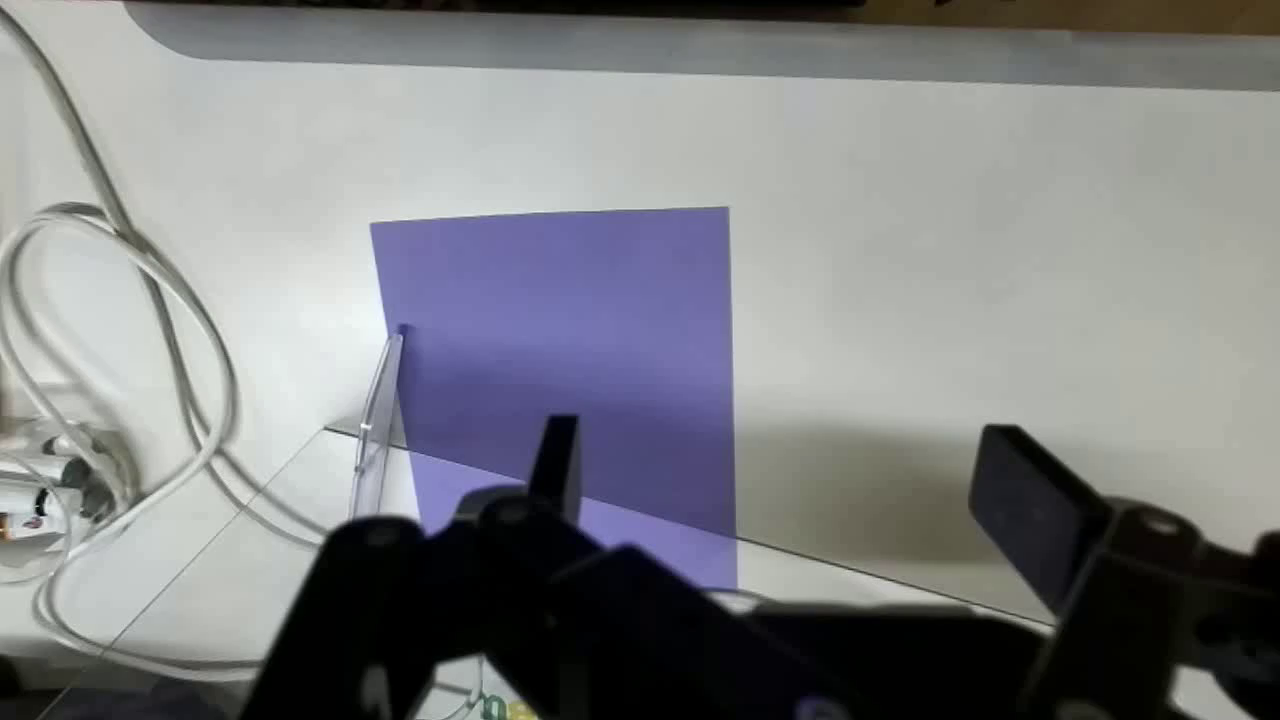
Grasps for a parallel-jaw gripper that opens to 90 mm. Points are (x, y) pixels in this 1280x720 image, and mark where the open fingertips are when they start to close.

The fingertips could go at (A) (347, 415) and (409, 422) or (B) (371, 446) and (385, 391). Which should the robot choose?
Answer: A

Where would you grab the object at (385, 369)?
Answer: [[357, 419], [396, 431]]

